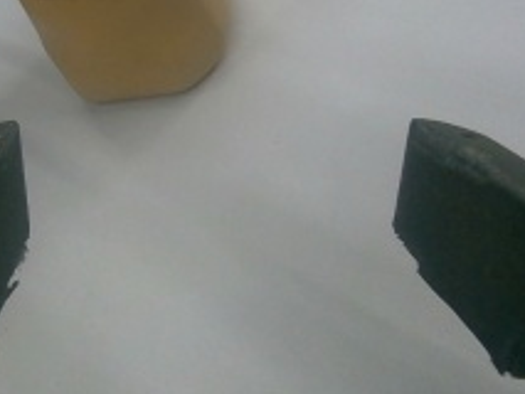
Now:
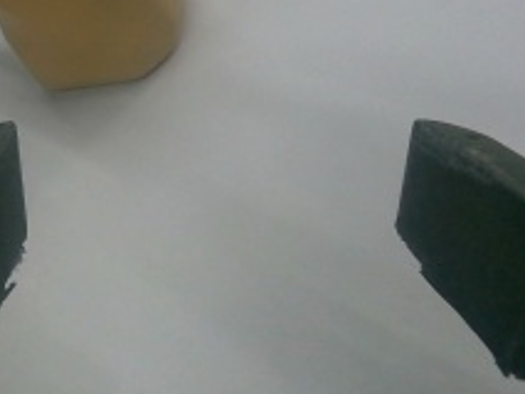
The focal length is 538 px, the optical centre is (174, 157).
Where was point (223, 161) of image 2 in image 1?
[274, 183]
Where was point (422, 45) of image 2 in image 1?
[492, 61]
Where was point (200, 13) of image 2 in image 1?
[247, 23]
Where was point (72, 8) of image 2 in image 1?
[117, 19]
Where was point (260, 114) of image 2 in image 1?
[313, 133]
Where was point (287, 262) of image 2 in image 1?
[347, 297]
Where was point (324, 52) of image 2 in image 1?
[382, 67]
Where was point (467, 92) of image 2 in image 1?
out of view
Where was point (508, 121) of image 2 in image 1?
out of view
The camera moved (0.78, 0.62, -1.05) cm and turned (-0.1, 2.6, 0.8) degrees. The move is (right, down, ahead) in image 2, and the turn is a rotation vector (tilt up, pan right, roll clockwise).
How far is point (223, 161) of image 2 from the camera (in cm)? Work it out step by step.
Same point in image 1: (274, 183)
Lens distortion: small
Without the rotation = (274, 183) rotated by (0.1, -2.6, -0.8) degrees = (249, 181)
Parallax in x = 249 − 223 = 26 px
Pixels from centre = 249 − 174 = 75 px
Depth = (focal length × move right − pixels from centre × move ahead) ÷ parallax = (538 × 0.78 − 75 × (-1.05)) ÷ 26 = (419.64 − (-78.75)) ÷ 26 = 498.39 ÷ 26 = 19.2 cm
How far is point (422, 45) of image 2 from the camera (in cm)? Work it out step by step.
Same point in image 1: (492, 61)
Lens distortion: small
Without the rotation = (492, 61) rotated by (0.1, -2.6, -0.8) degrees = (459, 58)
Parallax in x = 459 − 422 = 37 px
Pixels from centre = 459 − 174 = 285 px
Depth = (focal length × move right − pixels from centre × move ahead) ÷ parallax = (538 × 0.78 − 285 × (-1.05)) ÷ 37 = (419.64 − (-299.25)) ÷ 37 = 718.89 ÷ 37 = 19.4 cm
